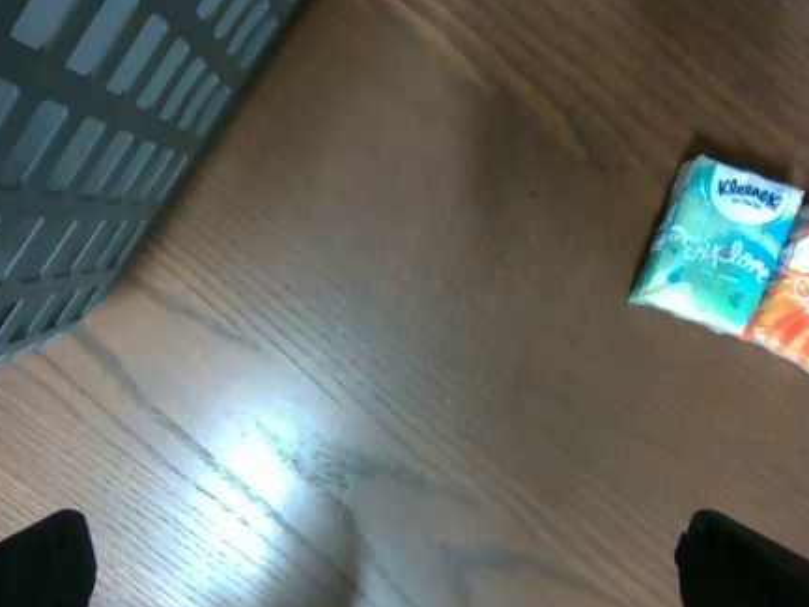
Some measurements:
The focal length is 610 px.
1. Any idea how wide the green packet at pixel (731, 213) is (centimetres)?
Somewhere near 5.5 centimetres.
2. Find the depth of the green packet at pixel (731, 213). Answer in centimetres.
The green packet at pixel (731, 213) sits about 28.1 centimetres away.
